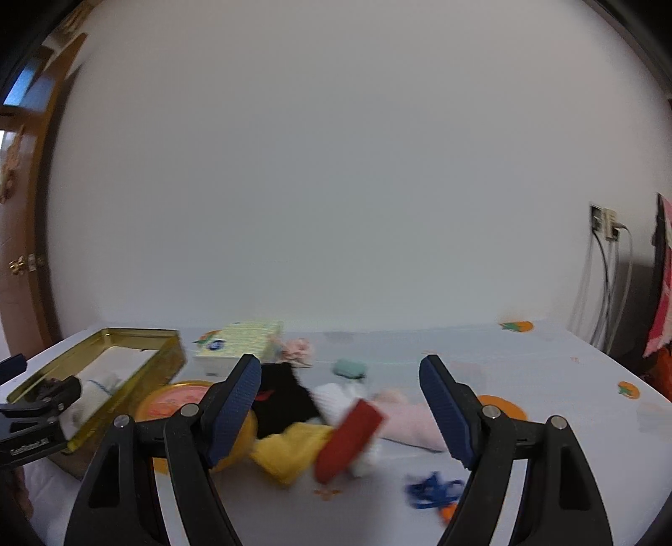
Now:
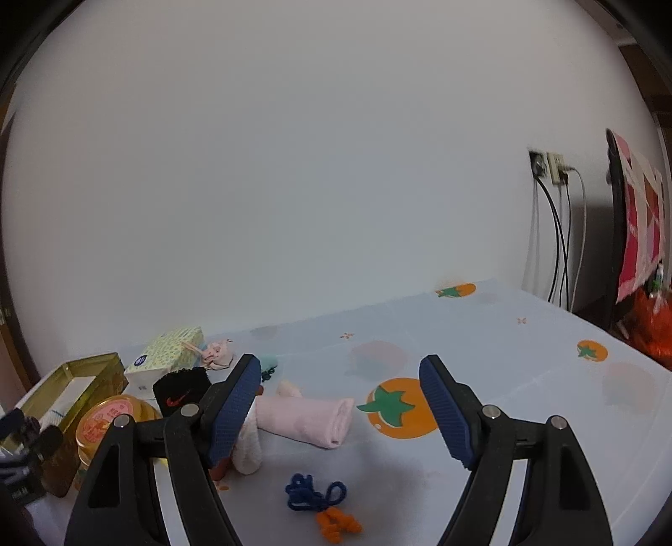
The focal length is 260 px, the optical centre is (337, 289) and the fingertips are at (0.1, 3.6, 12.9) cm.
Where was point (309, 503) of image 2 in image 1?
[432, 500]
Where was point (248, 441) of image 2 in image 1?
[364, 444]
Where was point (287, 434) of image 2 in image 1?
[398, 438]
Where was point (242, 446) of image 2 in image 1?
[358, 449]
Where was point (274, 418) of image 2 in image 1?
[384, 422]
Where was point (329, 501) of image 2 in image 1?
[448, 498]
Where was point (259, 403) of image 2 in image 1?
[363, 407]
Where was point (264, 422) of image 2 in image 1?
[371, 426]
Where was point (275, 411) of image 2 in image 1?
[385, 416]
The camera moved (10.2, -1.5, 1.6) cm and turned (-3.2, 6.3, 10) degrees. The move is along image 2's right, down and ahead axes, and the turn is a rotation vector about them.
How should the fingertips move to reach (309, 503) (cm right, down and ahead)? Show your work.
Same point in image 1: (432, 500)
Lens distortion: too large to triangulate
Depth ≈ 14.1 cm
Right of the camera ≈ -2.0 cm
Down from the camera ≈ 15.7 cm
From the fingertips = (right, down, depth) - fingertips = (-2.0, 15.7, 14.1) - (0.1, 3.6, 12.9) = (-2.1, 12.1, 1.2) cm
Would closing now pinch that exact spot? no
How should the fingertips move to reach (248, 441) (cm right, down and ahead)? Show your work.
Same point in image 1: (364, 444)
Lens distortion: too large to triangulate
Depth ≈ 18.1 cm
Right of the camera ≈ -7.4 cm
Down from the camera ≈ 12.7 cm
From the fingertips = (right, down, depth) - fingertips = (-7.4, 12.7, 18.1) - (0.1, 3.6, 12.9) = (-7.5, 9.1, 5.2) cm
Would closing now pinch that exact spot? no
